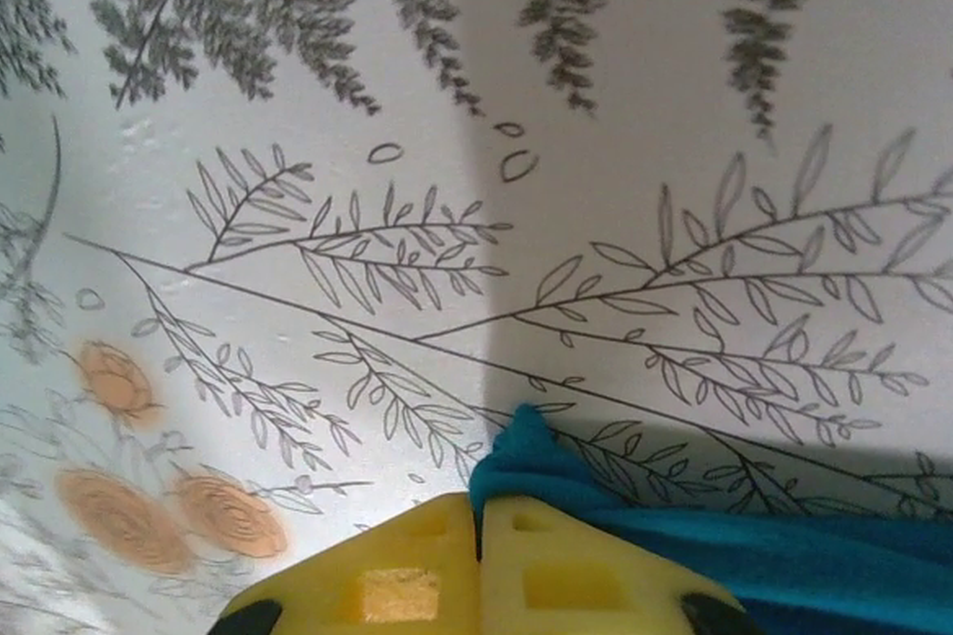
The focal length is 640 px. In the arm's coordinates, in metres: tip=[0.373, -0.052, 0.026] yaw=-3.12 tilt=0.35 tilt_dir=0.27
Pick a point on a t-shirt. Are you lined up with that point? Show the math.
T-shirt: at (549, 464)
Where the gripper would land: (503, 472)
Offset right in the picture ≈ 0.008 m
Offset up in the picture ≈ 0.008 m
Picture right, in the arm's axes = (cos(yaw), sin(yaw)) = (cos(-3.12), sin(-3.12)) = (-1.000, -0.022)
Picture up, in the arm's axes = (-sin(yaw), cos(yaw)) = (0.022, -1.000)
Move = offset right × picture right + offset up × picture up = 0.008 × (-1.000, -0.022) + 0.008 × (0.022, -1.000) = (-0.008, -0.008) m
Goal = tip + move = (0.373, -0.052) + (-0.008, -0.008) = (0.365, -0.060) m
Length of the move = √((-0.008)² + (-0.008)²) = 0.011 m
Lined up (within 0.02 m)? 0.011 < 0.02, so yes
